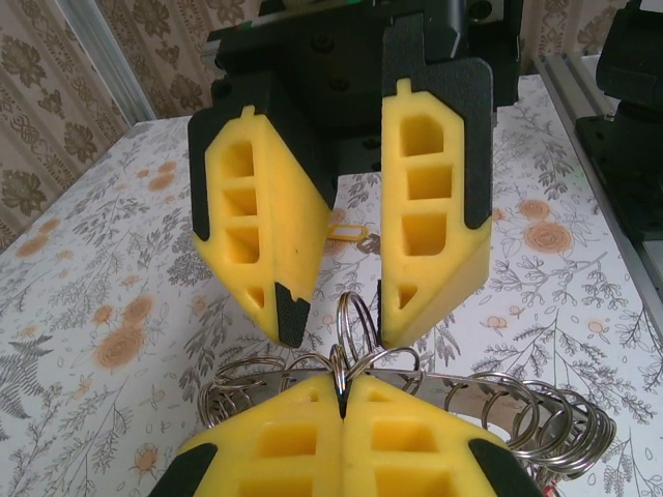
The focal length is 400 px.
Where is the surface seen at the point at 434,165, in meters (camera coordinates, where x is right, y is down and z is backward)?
(0.023, -0.020, -0.094)

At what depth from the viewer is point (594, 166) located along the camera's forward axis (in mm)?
414

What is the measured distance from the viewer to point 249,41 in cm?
11.6

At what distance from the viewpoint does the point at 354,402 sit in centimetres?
7.6

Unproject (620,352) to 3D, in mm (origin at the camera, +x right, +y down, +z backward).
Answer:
(195, 71, -274)

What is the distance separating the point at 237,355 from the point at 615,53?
396mm

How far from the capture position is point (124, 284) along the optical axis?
430 millimetres

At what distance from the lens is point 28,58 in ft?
2.00

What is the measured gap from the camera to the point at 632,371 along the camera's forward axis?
0.864ft

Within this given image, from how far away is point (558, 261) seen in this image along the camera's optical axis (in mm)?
339

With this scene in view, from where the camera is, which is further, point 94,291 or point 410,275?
point 94,291

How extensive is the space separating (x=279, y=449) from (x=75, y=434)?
325mm

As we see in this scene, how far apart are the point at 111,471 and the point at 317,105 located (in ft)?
0.98

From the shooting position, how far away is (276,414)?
73 millimetres

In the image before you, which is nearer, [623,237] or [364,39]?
[364,39]

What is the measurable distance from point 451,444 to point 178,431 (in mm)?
290

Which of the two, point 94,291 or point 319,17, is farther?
point 94,291
